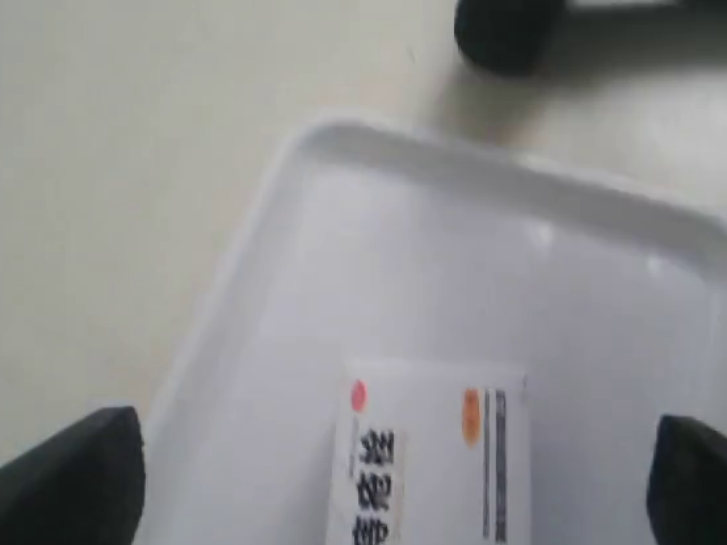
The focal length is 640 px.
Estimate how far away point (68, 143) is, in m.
0.267
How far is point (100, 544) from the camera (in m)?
0.102
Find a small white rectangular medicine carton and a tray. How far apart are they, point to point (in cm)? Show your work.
Small white rectangular medicine carton: pixel (428, 499), depth ≈ 16.7 cm
Tray: pixel (717, 302), depth ≈ 23.4 cm
Gap in the image plane ≈ 11.7 cm
Depth gap = 23.4 - 16.7 = 6.7 cm
Straight-line distance = √(gap in the image plane² + depth gap²) = √(11.7² + 6.7²) = 13.5 cm
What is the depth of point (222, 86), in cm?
27.7
